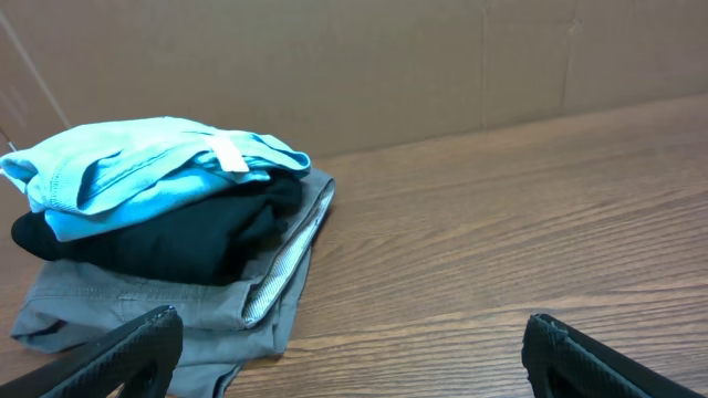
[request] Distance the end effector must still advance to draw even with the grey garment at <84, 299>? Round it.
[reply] Looking down the gripper's axis, the fingertips are behind the grey garment at <84, 299> by 15cm.
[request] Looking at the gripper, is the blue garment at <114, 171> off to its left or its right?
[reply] To center on the blue garment at <114, 171>, the arm must translate left.
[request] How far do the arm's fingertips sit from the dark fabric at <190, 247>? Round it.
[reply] The gap from the gripper tips to the dark fabric at <190, 247> is around 20cm.
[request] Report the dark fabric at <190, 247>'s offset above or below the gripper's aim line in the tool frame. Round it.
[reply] The up/down move of the end effector in its own frame that lines it up with the dark fabric at <190, 247> is 7cm down.
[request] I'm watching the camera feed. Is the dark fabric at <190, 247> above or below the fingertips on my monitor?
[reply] In the frame, the dark fabric at <190, 247> is above the fingertips.
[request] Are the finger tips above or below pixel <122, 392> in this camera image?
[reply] In the camera image, the finger tips are above pixel <122, 392>.
